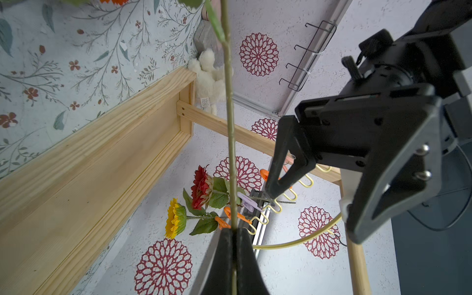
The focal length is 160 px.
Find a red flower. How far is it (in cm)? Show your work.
Pixel: (204, 180)
Opposite edges: (192, 186), (211, 190)
Apparent span = √((211 − 192)² + (190 − 186)²) = 19 px
True span ≈ 4.3 cm
Distance from the camera = focal length × true span ÷ apparent span = 160 × 4.3 ÷ 19 = 36.2 cm
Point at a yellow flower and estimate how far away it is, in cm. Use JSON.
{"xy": [177, 212], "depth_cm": 40.5}
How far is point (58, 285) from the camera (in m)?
0.32
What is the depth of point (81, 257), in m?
0.35
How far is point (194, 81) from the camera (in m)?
0.47
